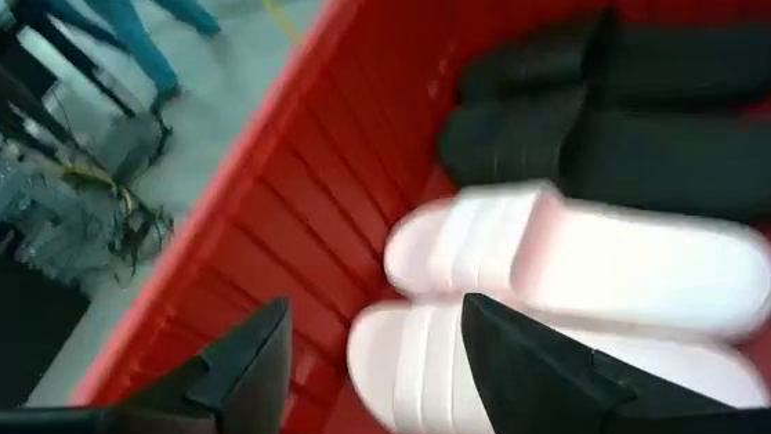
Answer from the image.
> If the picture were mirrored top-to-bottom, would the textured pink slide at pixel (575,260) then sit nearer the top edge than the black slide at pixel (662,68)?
Yes.
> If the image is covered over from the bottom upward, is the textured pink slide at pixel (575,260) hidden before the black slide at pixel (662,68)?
Yes.
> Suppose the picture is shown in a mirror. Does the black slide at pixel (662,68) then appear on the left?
Yes.
